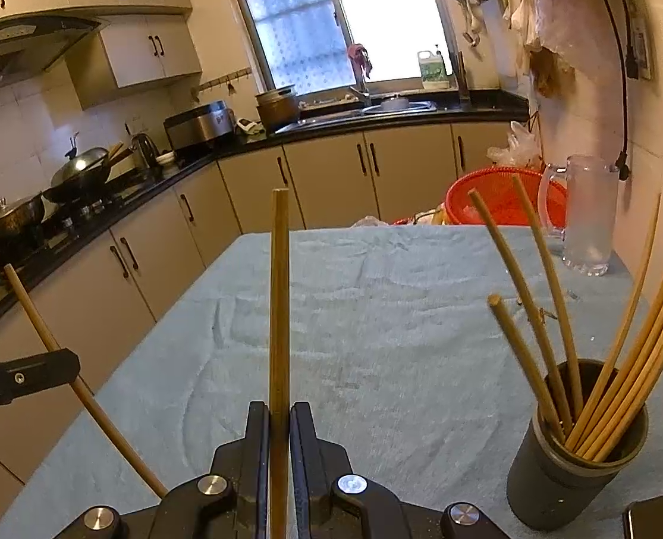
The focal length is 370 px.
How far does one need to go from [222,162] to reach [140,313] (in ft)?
2.813

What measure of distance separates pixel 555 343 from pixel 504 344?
61mm

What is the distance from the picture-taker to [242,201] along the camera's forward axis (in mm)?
1770

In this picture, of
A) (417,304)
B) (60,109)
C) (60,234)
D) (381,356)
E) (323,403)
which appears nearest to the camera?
(323,403)

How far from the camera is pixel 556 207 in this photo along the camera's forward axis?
821mm

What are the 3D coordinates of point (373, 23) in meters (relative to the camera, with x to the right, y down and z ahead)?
(0.297, -1.390, 1.720)

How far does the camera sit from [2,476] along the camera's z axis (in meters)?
0.556

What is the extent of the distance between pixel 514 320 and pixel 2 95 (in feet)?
6.236

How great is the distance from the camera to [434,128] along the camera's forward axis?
136.9 centimetres

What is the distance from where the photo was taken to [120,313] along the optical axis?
1086 millimetres

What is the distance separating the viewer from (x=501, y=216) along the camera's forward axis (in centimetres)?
90.9

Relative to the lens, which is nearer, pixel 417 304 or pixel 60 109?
pixel 417 304

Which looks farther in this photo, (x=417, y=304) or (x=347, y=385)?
(x=417, y=304)

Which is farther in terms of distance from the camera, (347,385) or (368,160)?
(368,160)

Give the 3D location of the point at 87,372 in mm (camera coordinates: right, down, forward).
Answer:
(-759, 309, 925)

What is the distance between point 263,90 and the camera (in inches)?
78.87

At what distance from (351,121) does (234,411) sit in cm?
138.9

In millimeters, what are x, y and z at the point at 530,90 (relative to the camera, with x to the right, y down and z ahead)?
(768, -686, 1112)

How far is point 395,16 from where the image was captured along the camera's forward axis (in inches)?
65.65

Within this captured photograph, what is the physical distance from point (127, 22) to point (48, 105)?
1.900 ft

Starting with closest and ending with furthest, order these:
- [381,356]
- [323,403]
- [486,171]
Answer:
[323,403] → [381,356] → [486,171]

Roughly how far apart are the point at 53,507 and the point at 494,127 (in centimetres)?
163.2

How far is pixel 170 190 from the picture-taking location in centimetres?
136.2
